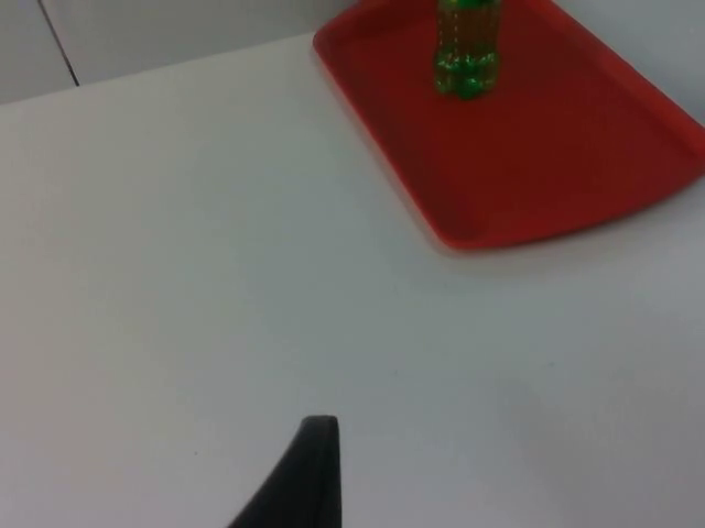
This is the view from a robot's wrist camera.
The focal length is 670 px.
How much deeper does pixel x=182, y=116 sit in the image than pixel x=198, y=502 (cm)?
25.2
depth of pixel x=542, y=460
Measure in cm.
41.7
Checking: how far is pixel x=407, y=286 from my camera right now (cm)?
51.0
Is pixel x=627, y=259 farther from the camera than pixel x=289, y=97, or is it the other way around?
pixel x=289, y=97
